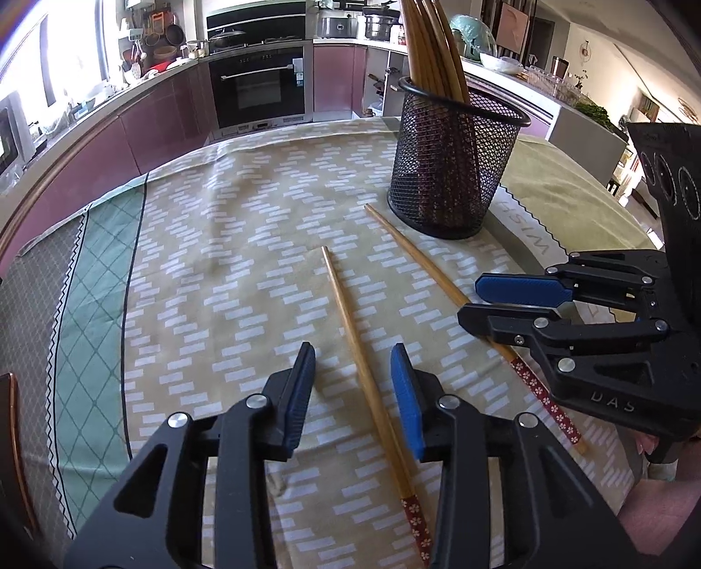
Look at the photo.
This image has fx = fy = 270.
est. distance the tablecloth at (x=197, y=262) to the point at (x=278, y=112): 230 cm
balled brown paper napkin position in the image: no balled brown paper napkin in view
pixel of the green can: green can not visible
